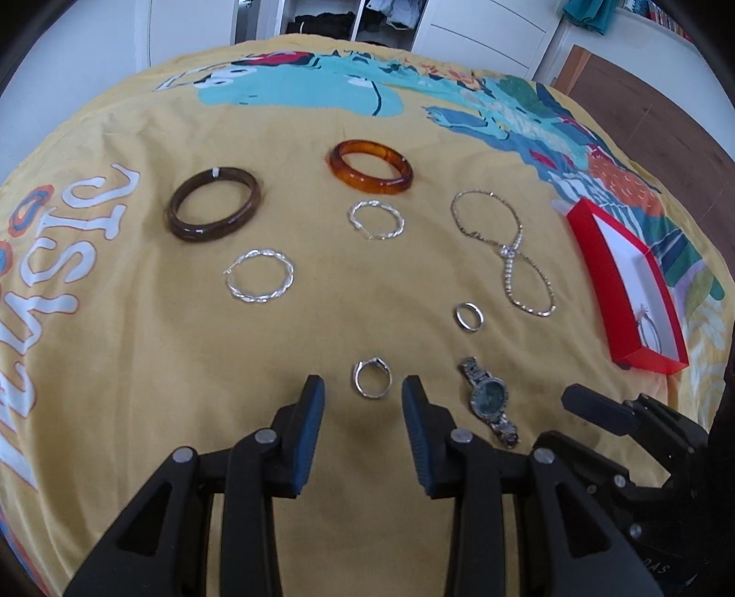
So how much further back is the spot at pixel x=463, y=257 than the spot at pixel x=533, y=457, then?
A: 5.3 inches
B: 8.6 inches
A: 5.3 inches
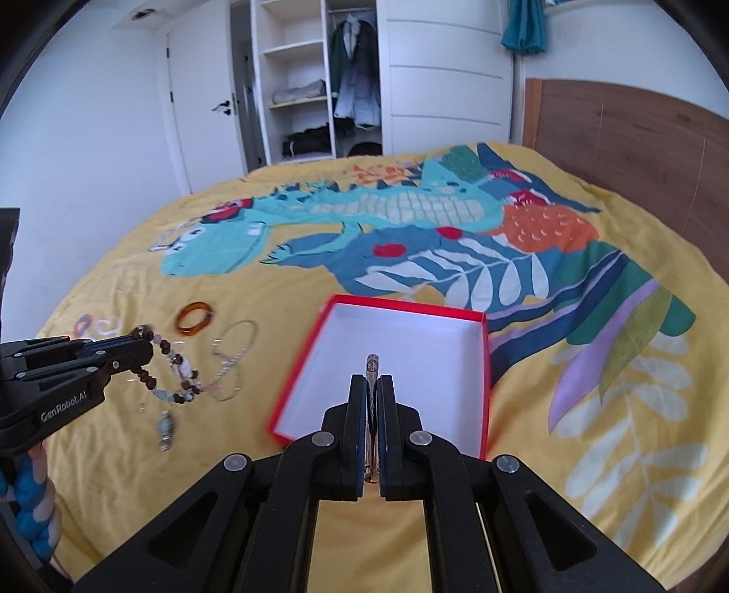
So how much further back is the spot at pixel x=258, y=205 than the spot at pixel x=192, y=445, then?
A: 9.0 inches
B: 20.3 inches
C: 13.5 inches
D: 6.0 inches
B: 20.3 inches
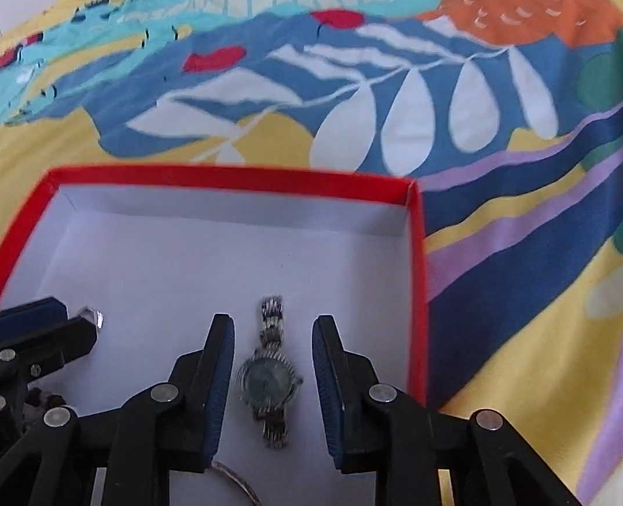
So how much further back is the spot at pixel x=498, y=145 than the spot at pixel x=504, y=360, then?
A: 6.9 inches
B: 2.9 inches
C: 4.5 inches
B: 2.9 inches
